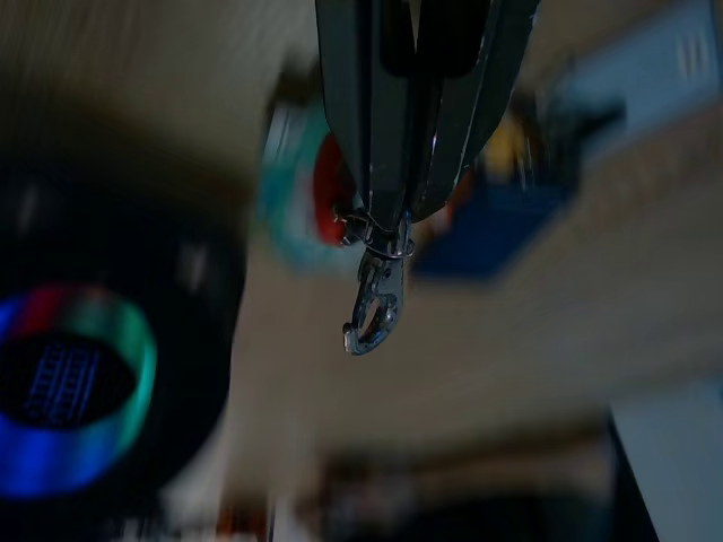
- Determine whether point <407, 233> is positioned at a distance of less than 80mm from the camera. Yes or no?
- No.
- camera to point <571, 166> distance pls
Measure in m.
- 0.241m.
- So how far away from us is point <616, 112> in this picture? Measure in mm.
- 226mm.
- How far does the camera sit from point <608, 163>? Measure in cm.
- 25.2cm.
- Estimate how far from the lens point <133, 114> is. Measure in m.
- 0.211m.
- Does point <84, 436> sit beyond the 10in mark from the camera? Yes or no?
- No.
